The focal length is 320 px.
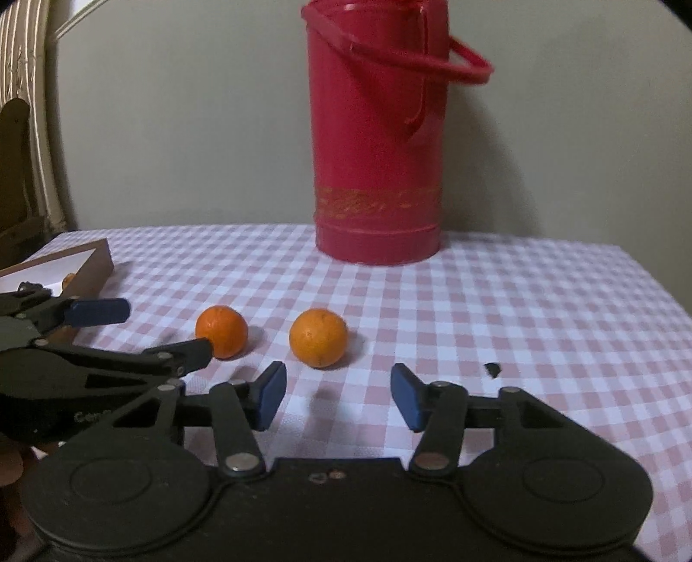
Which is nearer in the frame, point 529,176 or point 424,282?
point 424,282

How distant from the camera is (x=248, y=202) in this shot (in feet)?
1.61

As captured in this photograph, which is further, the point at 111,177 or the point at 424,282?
the point at 111,177

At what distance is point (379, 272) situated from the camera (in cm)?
31.7

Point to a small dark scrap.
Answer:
(492,368)

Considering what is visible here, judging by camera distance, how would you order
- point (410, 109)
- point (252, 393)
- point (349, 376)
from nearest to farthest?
point (252, 393) < point (349, 376) < point (410, 109)

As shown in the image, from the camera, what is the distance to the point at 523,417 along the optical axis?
0.253 ft

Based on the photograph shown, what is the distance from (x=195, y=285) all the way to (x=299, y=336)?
0.17 metres

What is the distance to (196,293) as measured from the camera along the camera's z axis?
0.30 m

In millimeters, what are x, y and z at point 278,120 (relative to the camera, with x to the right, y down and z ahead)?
(-87, -251, 415)

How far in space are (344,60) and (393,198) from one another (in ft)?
0.46

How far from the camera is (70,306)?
14.8 centimetres

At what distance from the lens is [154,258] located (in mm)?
378

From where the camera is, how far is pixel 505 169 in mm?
382

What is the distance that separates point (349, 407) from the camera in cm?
17.6

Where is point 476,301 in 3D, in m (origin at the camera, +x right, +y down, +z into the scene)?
(0.122, 0.009, 0.264)

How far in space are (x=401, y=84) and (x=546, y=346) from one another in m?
0.25

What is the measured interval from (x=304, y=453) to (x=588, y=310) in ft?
0.92
